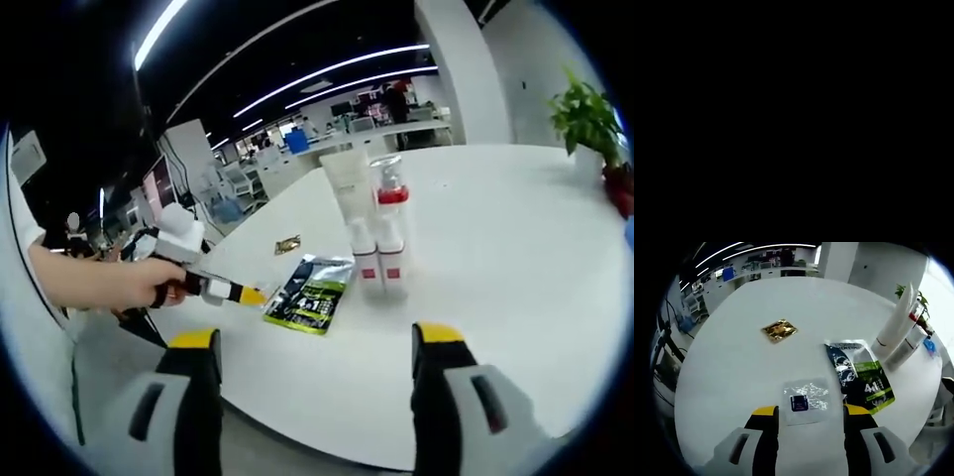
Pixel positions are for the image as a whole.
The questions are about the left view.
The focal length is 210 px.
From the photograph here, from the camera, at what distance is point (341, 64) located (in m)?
3.339

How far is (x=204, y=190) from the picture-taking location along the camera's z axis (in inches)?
153.47

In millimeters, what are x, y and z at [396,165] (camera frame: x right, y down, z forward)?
(93, -83, 218)

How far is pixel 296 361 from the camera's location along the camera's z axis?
22.1 cm

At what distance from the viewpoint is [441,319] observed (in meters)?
0.198

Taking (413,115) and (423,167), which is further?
(413,115)

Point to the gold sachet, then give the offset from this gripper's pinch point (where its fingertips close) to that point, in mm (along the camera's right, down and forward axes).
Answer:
[286,243], offset (-81, -39, 375)

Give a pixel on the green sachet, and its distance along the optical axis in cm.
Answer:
(311, 290), 32.3 cm

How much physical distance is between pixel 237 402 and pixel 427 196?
1.831ft

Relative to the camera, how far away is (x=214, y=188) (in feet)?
12.155

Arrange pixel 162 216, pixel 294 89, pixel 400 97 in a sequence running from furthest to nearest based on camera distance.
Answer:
pixel 294 89
pixel 400 97
pixel 162 216

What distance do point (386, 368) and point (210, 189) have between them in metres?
4.404

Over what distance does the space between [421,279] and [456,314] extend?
0.079 m

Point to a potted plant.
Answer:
(589, 124)

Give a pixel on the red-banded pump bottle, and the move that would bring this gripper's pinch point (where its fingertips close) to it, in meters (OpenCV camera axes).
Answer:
(392, 196), offset (0.078, -0.103, 0.099)

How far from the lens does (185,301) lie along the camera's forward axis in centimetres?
41.9

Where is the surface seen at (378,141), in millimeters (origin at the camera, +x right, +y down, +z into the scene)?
(719, -1083, 2108)

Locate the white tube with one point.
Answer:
[353,214]

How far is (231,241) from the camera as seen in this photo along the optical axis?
655mm

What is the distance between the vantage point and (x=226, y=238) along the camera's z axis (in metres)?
0.697

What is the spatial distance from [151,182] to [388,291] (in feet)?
2.981

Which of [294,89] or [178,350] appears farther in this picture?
[294,89]
